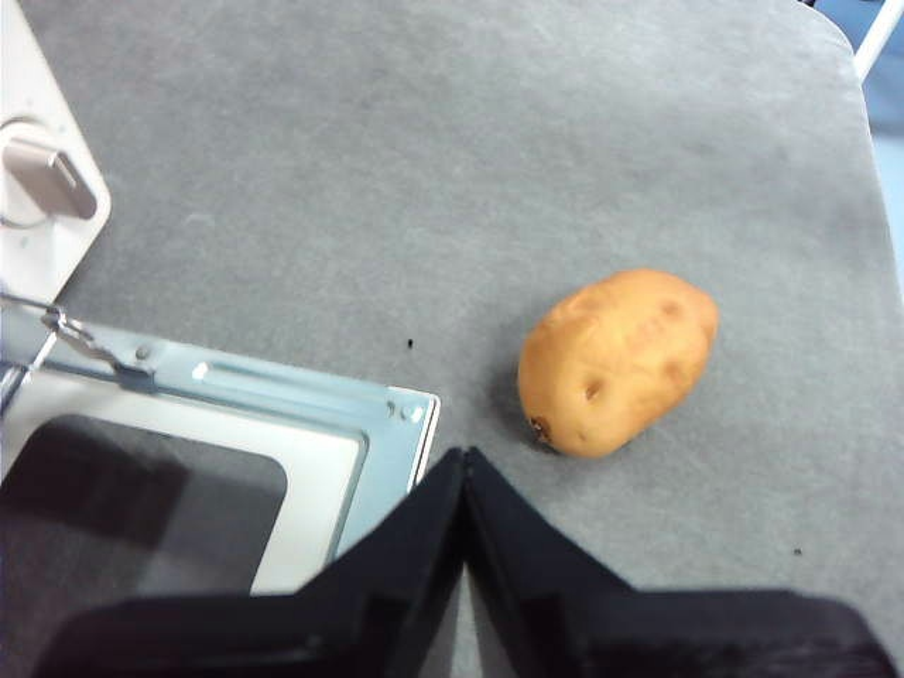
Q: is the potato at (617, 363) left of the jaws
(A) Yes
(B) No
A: B
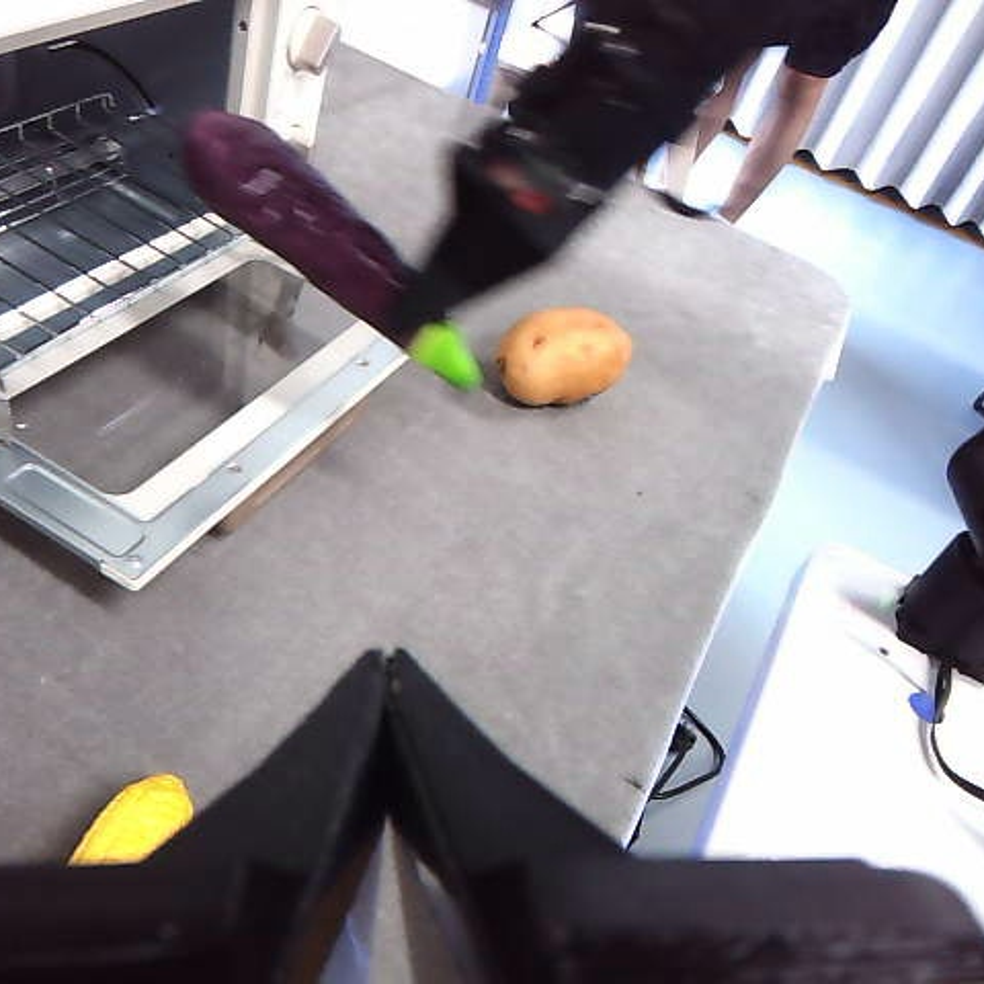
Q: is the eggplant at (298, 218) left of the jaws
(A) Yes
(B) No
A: A
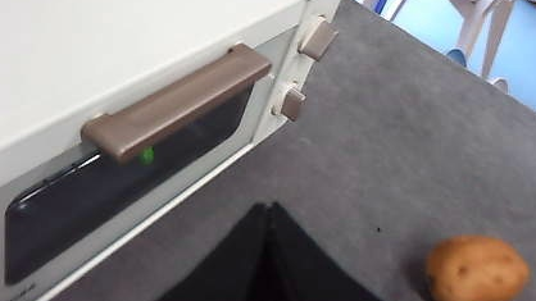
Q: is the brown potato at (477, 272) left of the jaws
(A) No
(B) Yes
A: A
